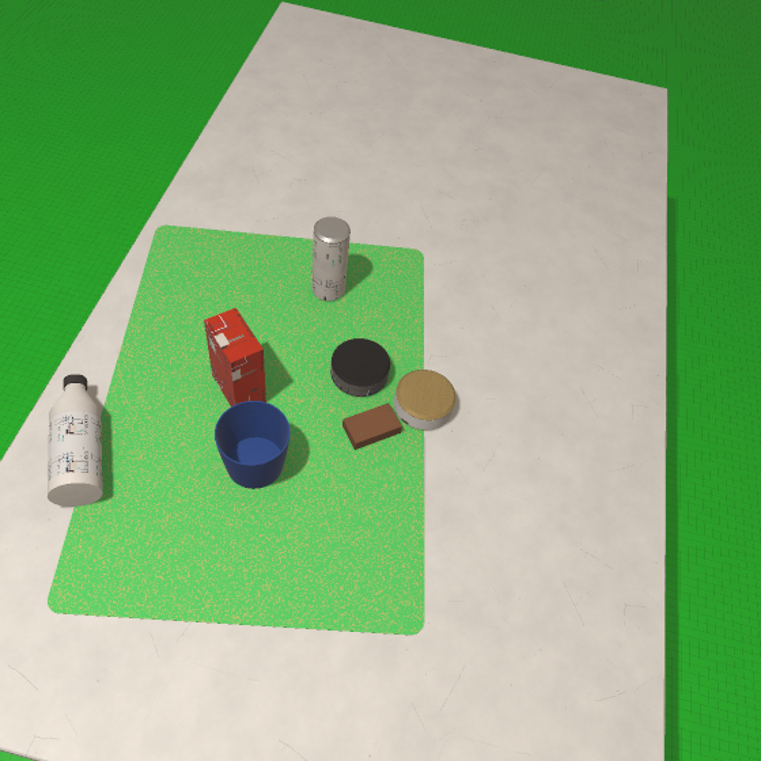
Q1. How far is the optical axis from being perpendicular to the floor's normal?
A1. 55°

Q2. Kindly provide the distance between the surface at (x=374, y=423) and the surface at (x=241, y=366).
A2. 201 millimeters

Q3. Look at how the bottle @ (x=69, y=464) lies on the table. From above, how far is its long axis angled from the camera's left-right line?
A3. 77°

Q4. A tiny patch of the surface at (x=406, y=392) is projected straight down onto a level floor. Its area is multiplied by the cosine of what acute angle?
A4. 2°

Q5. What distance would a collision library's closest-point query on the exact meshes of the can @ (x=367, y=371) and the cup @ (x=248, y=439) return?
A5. 122 millimeters

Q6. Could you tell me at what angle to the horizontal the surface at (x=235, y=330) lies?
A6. 0°

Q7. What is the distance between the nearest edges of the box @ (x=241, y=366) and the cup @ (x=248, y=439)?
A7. 32 millimeters

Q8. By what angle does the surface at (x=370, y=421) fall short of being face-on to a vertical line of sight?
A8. 0°

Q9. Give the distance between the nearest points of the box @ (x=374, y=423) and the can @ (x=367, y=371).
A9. 29 millimeters

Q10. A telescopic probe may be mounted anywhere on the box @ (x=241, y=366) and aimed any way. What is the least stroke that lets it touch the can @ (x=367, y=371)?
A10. 101 millimeters

